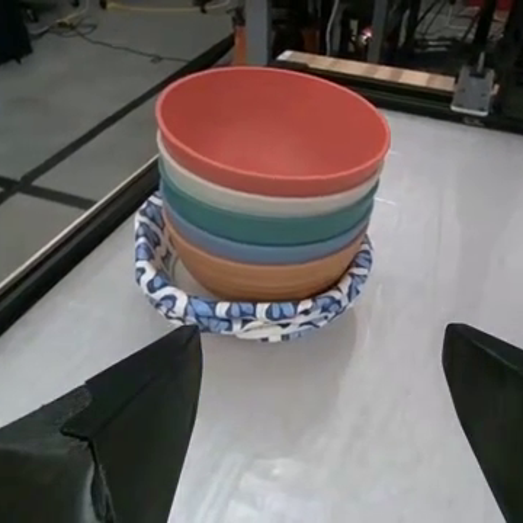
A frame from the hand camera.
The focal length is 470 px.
Measured along the approach axis, the fingertips are short of the red bowl at column 269, row 131 by 28cm.
Looking through the camera, the orange bowl at column 243, row 282 is about 32cm away.
To reach the orange bowl at column 243, row 282, the hand has to go left.
To face the red bowl at column 269, row 131 head-on, the arm should shift in its camera frame up.
For alignment with the red bowl at column 269, row 131, the direction of travel is left.
